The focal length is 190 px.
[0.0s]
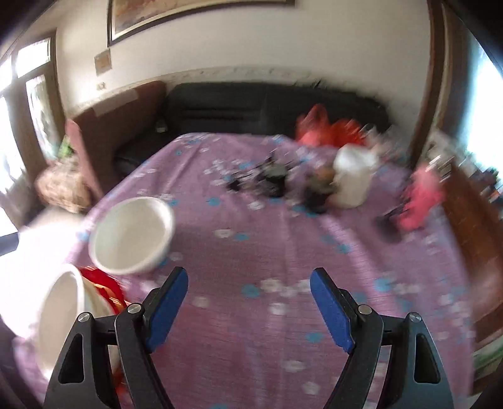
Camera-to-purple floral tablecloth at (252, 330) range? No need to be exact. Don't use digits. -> Twenty-one centimetres
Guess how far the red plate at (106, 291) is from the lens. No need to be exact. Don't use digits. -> Nineteen centimetres
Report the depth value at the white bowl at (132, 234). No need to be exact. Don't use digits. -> Thirty centimetres
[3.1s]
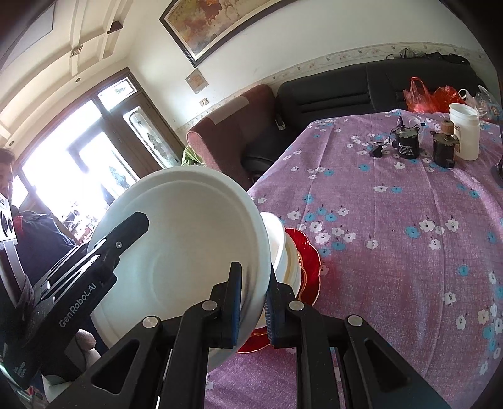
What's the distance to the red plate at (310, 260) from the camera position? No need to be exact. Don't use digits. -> Twenty-three centimetres
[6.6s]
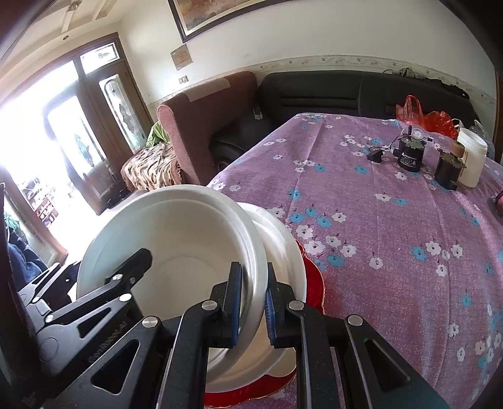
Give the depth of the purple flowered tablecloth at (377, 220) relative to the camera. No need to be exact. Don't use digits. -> Twenty-three centimetres
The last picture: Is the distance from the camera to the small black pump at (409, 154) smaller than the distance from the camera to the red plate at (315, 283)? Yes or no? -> No
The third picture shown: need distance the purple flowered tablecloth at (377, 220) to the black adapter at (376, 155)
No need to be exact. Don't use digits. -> Seventeen centimetres
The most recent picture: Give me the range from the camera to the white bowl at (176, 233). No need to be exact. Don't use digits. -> Sixteen centimetres
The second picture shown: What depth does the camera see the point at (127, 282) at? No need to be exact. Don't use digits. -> Fifteen centimetres
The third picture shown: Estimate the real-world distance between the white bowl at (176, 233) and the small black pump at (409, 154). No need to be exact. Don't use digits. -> Forty-one centimetres
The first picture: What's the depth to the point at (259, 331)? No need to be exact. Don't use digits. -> Twenty-one centimetres
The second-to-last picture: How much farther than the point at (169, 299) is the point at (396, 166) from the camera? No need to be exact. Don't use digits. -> Fifteen centimetres
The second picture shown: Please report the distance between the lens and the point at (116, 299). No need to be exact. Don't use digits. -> Thirteen centimetres
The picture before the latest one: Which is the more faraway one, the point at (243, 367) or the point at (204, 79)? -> The point at (204, 79)
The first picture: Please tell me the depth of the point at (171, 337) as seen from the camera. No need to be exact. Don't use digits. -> Twenty centimetres
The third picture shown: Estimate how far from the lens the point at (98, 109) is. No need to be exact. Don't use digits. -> One hundred eighty-six centimetres
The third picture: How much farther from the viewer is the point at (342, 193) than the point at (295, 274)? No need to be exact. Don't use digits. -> Seventeen centimetres
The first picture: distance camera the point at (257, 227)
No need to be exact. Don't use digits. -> Thirty-three centimetres
